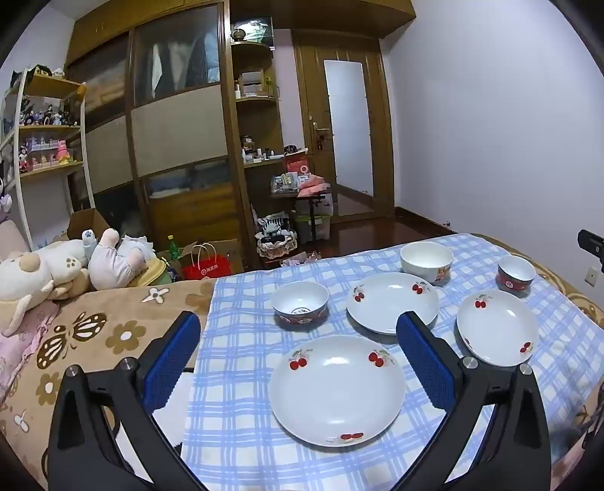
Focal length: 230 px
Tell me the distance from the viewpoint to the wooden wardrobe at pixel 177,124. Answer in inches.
46.3 inches

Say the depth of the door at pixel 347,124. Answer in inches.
77.9 inches

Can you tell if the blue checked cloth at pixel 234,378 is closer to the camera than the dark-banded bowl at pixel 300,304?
yep

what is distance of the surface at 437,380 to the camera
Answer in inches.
2.5 inches

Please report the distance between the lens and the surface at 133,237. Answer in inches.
56.9 inches

